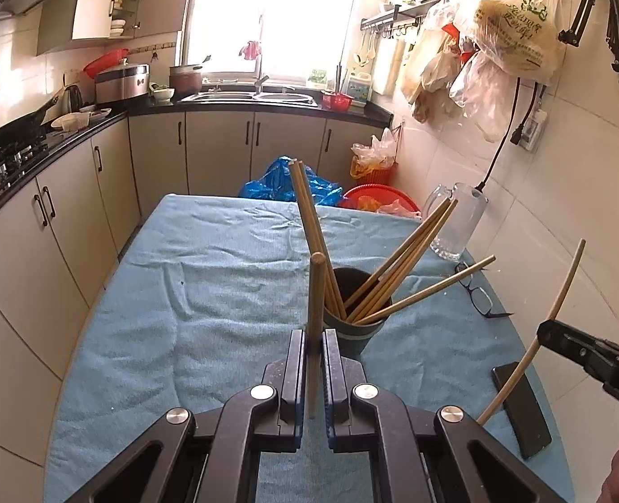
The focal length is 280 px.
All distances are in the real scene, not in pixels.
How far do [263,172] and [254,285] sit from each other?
1.176 m

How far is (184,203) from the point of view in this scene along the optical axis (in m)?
0.533

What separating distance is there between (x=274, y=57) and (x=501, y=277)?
1.848 metres

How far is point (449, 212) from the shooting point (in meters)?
0.253

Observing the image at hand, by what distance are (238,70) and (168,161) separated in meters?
0.847

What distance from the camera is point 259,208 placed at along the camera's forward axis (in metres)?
0.559

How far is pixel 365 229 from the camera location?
22.22 inches

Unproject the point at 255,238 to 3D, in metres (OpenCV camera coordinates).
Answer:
(-0.094, -0.022, 0.478)

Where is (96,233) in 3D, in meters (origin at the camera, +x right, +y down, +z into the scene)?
(-1.015, -0.103, 1.025)

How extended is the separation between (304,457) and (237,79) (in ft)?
6.740

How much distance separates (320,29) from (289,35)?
0.214 m

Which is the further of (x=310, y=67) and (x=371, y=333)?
(x=310, y=67)

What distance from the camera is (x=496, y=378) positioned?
1.005 feet

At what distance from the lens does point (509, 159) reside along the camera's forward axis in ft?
1.823

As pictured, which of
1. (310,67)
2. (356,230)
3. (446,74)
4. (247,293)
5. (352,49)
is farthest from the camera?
(310,67)

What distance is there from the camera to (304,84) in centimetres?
167.4

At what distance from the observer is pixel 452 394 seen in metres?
0.292

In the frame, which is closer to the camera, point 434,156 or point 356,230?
point 356,230

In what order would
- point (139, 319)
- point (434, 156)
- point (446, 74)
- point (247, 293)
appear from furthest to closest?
point (434, 156), point (446, 74), point (247, 293), point (139, 319)

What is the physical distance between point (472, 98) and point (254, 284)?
698 mm

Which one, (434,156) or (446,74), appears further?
(434,156)

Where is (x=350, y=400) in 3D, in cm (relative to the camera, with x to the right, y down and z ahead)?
(1.3, 4.5, 7.5)

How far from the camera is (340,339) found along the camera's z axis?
0.259 metres
